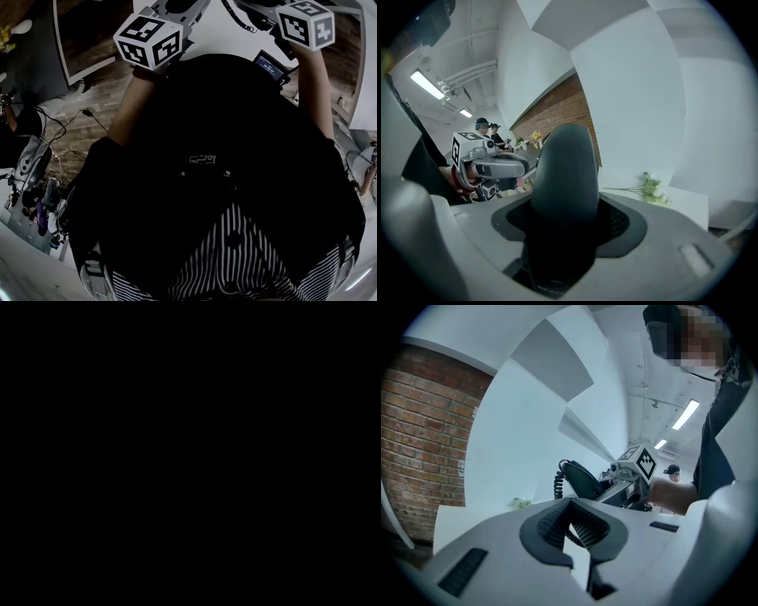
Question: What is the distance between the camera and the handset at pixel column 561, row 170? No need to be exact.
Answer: 85 mm

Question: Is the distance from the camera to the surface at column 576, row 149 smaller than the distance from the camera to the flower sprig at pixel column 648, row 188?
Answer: Yes

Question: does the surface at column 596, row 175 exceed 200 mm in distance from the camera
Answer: No

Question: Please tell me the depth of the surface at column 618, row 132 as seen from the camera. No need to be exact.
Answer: 374 mm

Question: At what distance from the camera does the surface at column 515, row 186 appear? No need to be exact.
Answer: 178 mm

